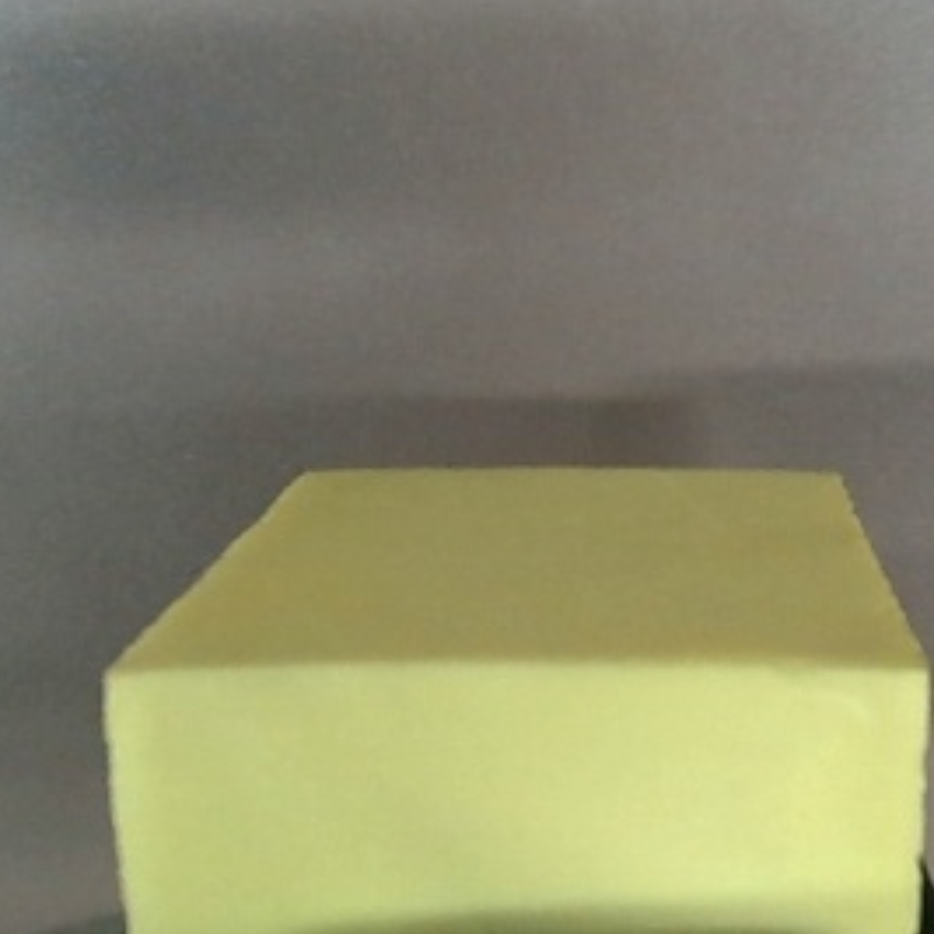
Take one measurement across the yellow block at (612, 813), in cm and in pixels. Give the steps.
Real size: about 6.2 cm
Opposite edges: (117, 813), (921, 813)
Size in pixels = 921 - 117 = 804 px
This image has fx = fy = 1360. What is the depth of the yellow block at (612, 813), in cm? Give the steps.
Distance from the camera = focal length * real size / size in pixels = 1360 * 6.2 / 804 = 10.5 cm
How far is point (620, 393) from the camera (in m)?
0.210
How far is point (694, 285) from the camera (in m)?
0.206
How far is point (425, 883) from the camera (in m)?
0.103
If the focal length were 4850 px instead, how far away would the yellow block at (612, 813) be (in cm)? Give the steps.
Distance from the camera = focal length * real size / size in pixels = 4850 * 6.2 / 804 = 37.4 cm
